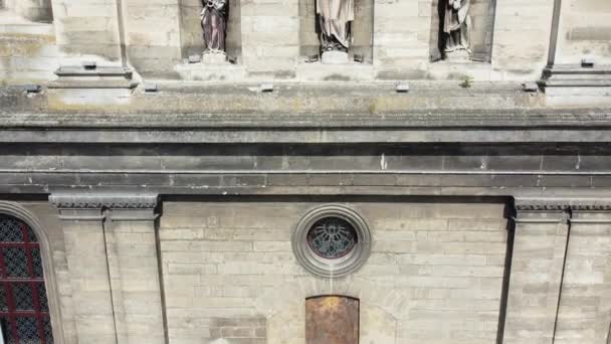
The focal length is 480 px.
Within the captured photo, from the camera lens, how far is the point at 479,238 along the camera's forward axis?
8.73 m

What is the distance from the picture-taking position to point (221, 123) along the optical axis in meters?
7.85

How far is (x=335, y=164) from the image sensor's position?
8.16 meters

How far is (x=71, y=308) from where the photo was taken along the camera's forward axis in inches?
372

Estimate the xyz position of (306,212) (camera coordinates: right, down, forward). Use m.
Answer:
(0.01, 0.73, 8.70)

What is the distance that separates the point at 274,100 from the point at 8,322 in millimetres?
7221

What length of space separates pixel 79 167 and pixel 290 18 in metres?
4.43

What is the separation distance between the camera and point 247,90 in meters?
8.40

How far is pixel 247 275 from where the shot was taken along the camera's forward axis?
9.14 meters

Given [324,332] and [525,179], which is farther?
[324,332]

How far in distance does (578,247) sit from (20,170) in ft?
32.2

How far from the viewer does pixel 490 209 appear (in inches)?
336

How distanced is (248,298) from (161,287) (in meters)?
1.65

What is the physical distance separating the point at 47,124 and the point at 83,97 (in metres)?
0.74

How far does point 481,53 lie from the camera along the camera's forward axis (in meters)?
8.53

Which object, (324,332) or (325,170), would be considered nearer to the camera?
(325,170)

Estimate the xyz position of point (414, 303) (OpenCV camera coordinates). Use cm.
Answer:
(208, 250, 919)

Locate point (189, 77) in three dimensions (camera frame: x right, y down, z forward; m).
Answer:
(-2.07, -1.68, 8.61)

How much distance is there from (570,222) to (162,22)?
7834 mm

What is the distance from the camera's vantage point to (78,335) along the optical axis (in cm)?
929
